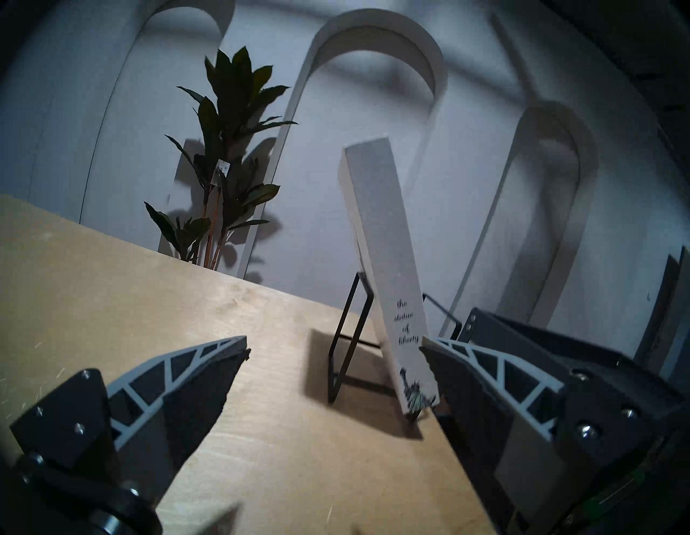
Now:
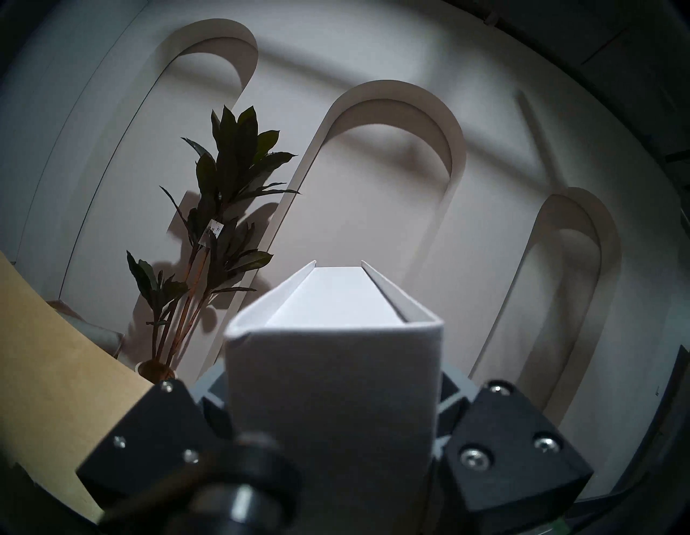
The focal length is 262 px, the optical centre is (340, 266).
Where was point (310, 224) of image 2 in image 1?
[307, 155]
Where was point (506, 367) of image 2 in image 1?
[498, 268]
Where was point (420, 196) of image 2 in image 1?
[408, 117]
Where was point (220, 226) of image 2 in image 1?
[227, 165]
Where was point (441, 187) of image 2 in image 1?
[427, 106]
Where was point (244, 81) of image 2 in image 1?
[223, 28]
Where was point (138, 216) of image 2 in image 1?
[140, 173]
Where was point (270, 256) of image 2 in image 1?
[277, 187]
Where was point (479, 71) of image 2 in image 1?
out of view
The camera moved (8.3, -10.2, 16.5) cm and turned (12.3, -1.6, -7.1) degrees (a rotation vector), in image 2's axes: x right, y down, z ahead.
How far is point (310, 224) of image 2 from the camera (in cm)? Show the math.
In image 1: (307, 155)
Lens distortion: small
With the camera's turn undone = (307, 155) rotated by (-12.3, 1.6, 7.1) degrees = (326, 214)
Parallax in x = 326 - 310 = 16 px
Pixels from centre = 326 - 340 = -14 px
Depth = (focal length · move right - pixels from centre · move ahead) / parallax = (262 · 8.3 - (-14) · 16.5) / 16 = (2174.6 - (-231)) / 16 = 2405.6 / 16 = 150.3 cm
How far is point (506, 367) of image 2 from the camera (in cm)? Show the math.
In image 1: (498, 268)
Lens distortion: too large to triangulate
Depth ≈ 152.8 cm
